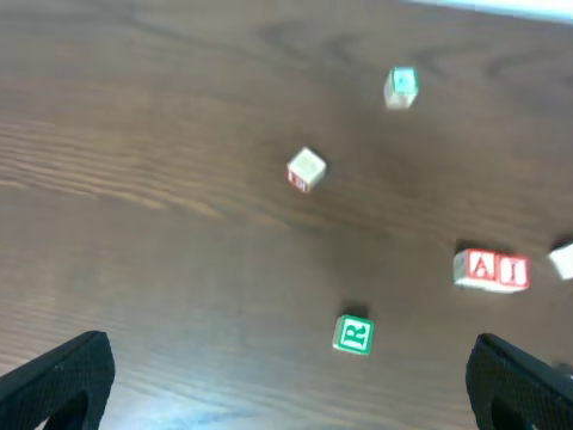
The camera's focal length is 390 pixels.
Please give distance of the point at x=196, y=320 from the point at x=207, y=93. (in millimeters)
about 262 mm
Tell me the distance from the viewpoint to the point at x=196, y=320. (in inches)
about 15.0 in
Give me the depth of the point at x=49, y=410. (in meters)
about 0.073 m
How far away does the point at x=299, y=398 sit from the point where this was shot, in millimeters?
about 361 mm
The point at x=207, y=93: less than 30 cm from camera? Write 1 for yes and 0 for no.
0
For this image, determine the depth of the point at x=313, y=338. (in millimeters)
about 378 mm
